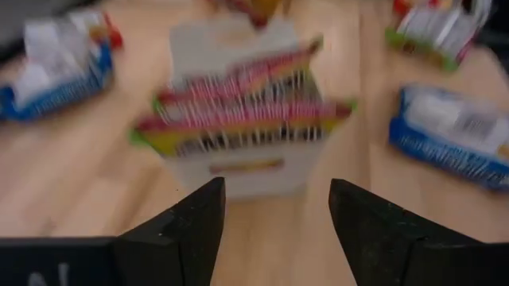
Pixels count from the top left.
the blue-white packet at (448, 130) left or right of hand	Right
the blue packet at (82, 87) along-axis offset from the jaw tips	0.224 meters
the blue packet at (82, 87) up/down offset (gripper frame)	Up 0.015 meters
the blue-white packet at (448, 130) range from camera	0.249 meters
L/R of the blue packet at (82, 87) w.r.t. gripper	Left
